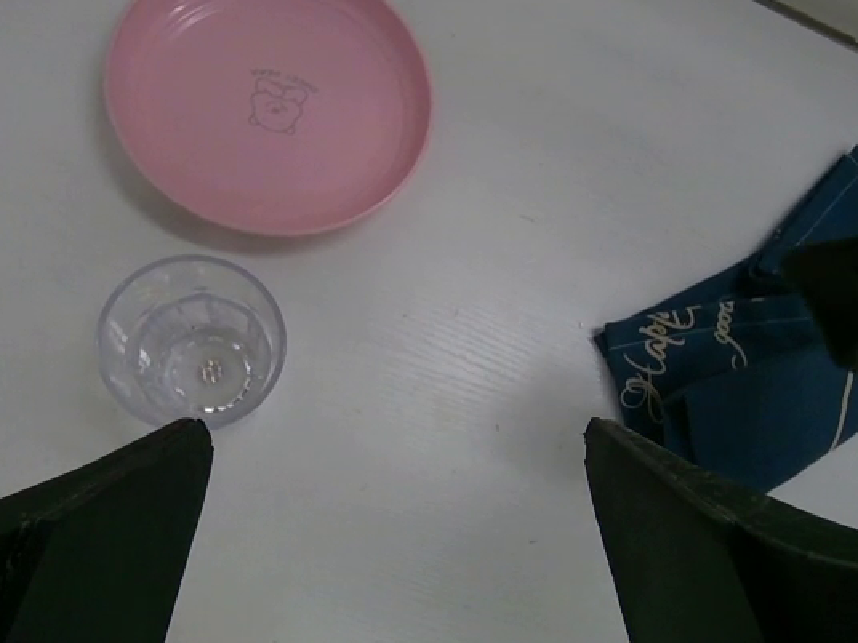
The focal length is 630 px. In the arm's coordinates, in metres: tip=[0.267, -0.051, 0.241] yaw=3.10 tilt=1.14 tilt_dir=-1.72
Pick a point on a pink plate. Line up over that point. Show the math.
Pink plate: at (268, 91)
Spot straight below the gripper: (326, 483)
Gap right in the image ~ -0.045 m
Gap up in the image ~ 0.251 m
Image right, in the arm's axes = (cos(yaw), sin(yaw)) = (cos(3.10), sin(3.10)) = (-0.999, 0.042)
Image up, in the arm's axes = (-sin(yaw), cos(yaw)) = (-0.042, -0.999)
Move = gap right * image right + gap up * image up = -0.045 * (-0.999, 0.042) + 0.251 * (-0.042, -0.999) = (0.034, -0.253) m
New position = tip + move = (0.267, -0.051) + (0.034, -0.253) = (0.301, -0.304) m
Distance to move = sqrt(0.034**2 + (-0.253)**2) = 0.255 m
Lined up already (within 0.02 m)? 0.255 >= 0.02, so no
